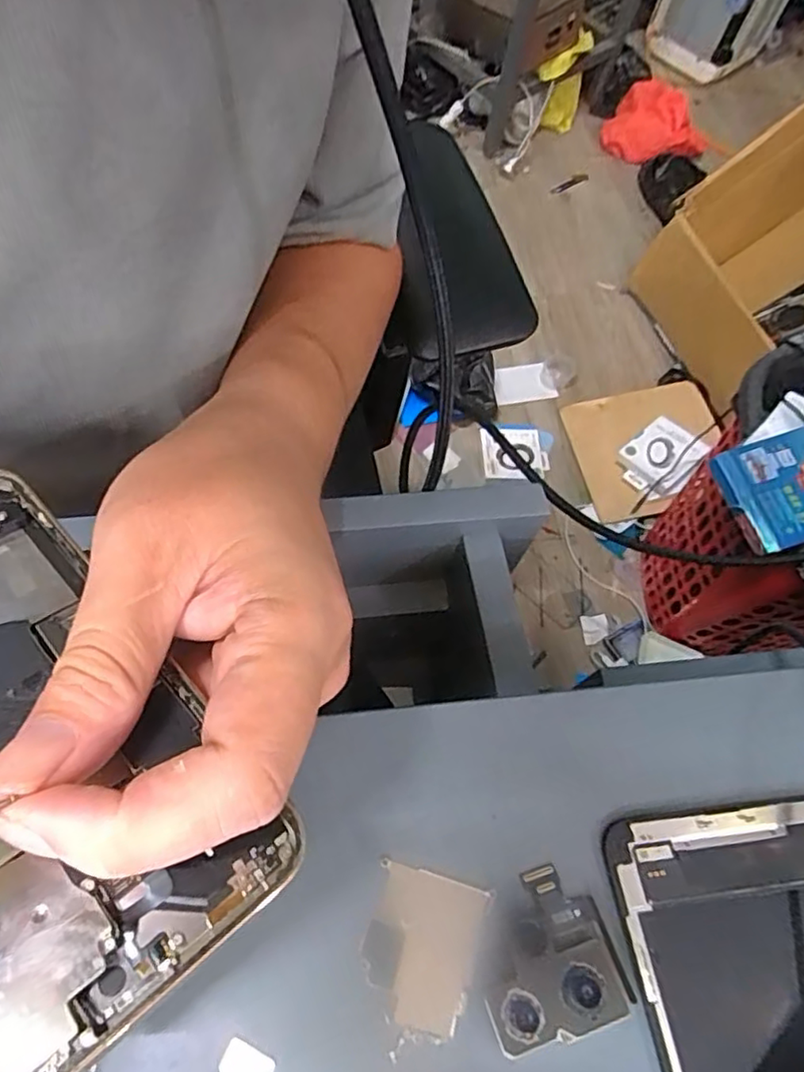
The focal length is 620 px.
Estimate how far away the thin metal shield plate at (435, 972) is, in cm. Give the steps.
Edges: (440, 874), (394, 1060)
True size ≈ 5.1 cm
Size in the image = √((440 - 394)² + (1060 - 874)²) = 192 px
Distance from the camera = focal length × true size / size in the image = 620 × 5.1 / 192 = 16.5 cm
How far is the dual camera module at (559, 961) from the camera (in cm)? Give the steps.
Edges: (521, 873), (586, 1036)
True size ≈ 4.6 cm
Size in the image = √((586 - 521)² + (1036 - 873)²) = 175 px
Distance from the camera = focal length × true size / size in the image = 620 × 4.6 / 175 = 16.3 cm
